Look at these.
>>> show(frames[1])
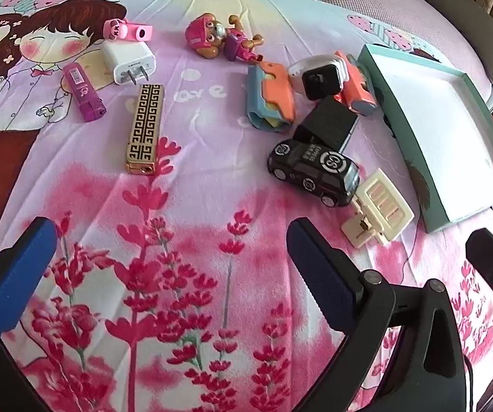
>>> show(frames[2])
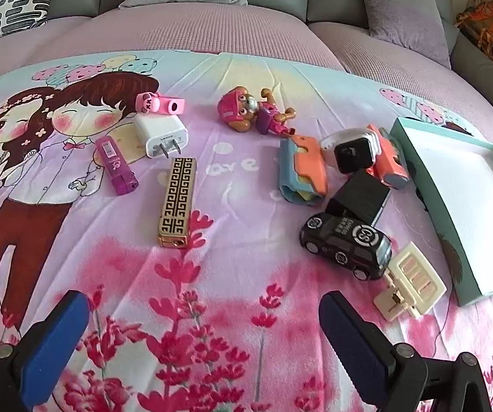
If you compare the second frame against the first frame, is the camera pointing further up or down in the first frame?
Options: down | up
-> down
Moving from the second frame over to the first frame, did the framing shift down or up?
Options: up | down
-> down
